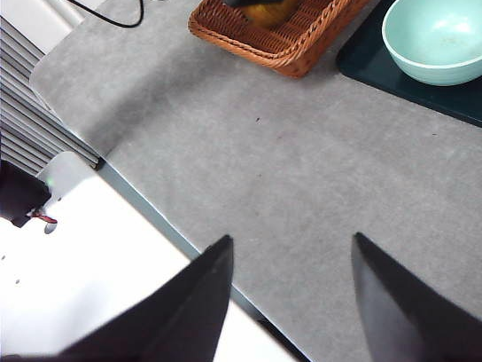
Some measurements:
Is the gripper's aim off the basket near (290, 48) by no more than 4 centimetres?
Answer:
Yes
how far is the bowl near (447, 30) off the gripper centerline, left or right in cm?
Answer:
16.5 right
Give the depth of the bowl relative to the camera. In cm, please.
Answer:
42.2
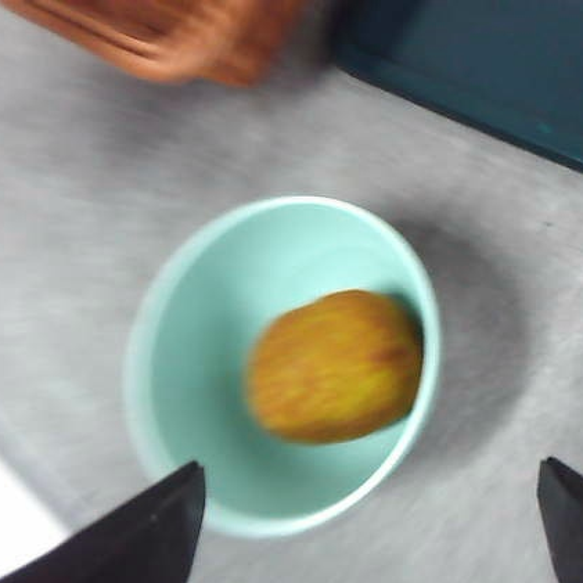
Is the gripper's aim off the orange-yellow fruit by no more than 1 centimetre?
Answer:
No
how far is the bowl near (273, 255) off the gripper centerline, left or right in cm?
Answer:
4.1 left
Give the depth of the orange-yellow fruit relative to the camera. In cm, please.
Answer:
22.3
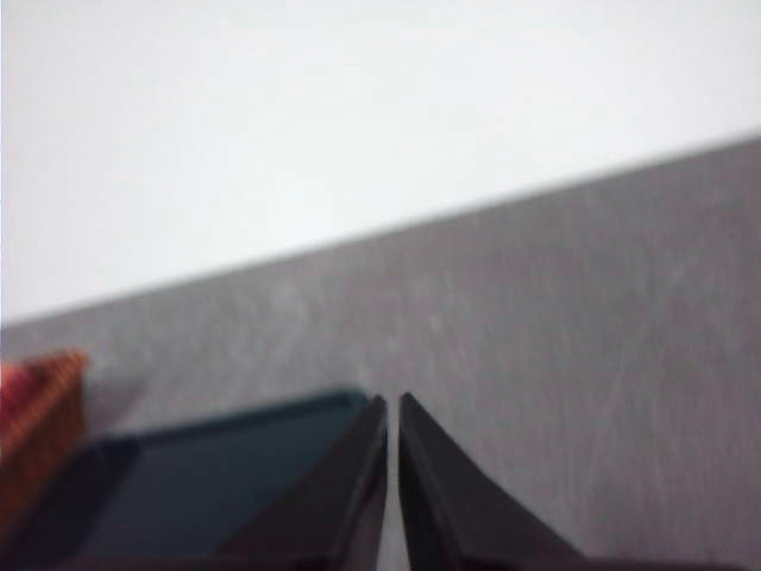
how far is the dark tray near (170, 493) off the gripper centerline, left or right in cm?
Answer:
15.7 left
Give the depth of the dark tray relative to the camera. In cm, please.
Answer:
38.4
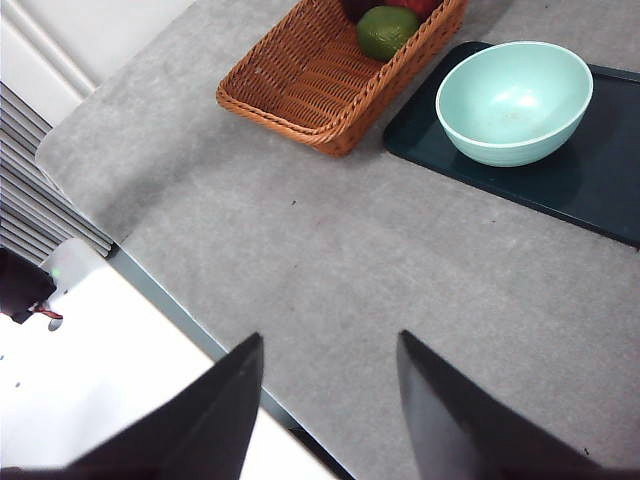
how far is the bowl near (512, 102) off the gripper centerline, left or right in cm?
Answer:
17.1 right
Give the depth of the bowl relative to the camera. In cm, please.
Answer:
42.1
